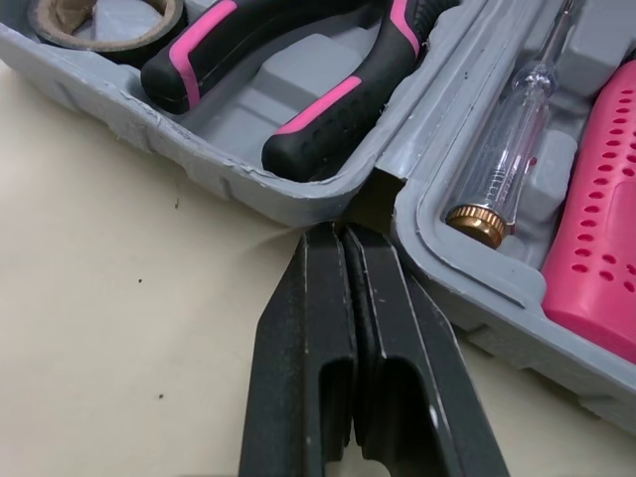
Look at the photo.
**Distance between the test screwdriver at (x=517, y=128) and the black tape roll at (x=100, y=19) please
Answer in cm. No need to be exact. Return JSON.**
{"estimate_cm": 12}

**Can you measure the spot at (x=572, y=212) to the spot at (x=387, y=116)? Answer in cm. No need to be exact. Return JSON.**
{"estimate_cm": 5}

**The black tape roll at (x=100, y=19): more than 5 cm from the lens or not? Return JSON.**
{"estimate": true}

**Depth of the spot at (x=387, y=116) from the viewer? Answer in cm. No need to be exact. Return JSON.**
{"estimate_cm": 9}

